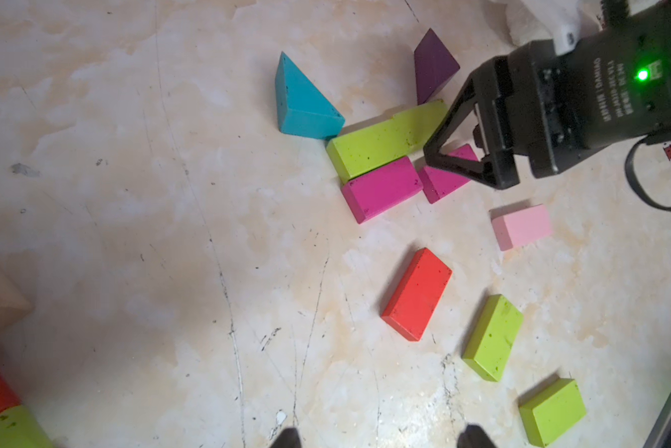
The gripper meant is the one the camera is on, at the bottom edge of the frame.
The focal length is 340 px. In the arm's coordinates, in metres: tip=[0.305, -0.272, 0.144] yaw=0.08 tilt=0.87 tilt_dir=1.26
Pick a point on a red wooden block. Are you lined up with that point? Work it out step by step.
Red wooden block: at (409, 310)
Going straight down, the gripper lands at: (291, 406)
Offset right in the picture ≈ 0.076 m
Offset up in the picture ≈ 0.058 m
Picture right, in the arm's axes = (cos(yaw), sin(yaw)) = (cos(0.08), sin(0.08)) = (0.997, 0.080)
Picture up, in the arm's axes = (-sin(yaw), cos(yaw)) = (-0.080, 0.997)
Move = offset right × picture right + offset up × picture up = 0.076 × (0.997, 0.080) + 0.058 × (-0.080, 0.997) = (0.071, 0.064) m
New position = tip + move = (0.305, -0.272) + (0.071, 0.064) = (0.376, -0.208) m
Distance to move = √(0.071² + 0.064²) = 0.096 m
Lined up (within 0.02 m)? 0.096 ≥ 0.02, so no
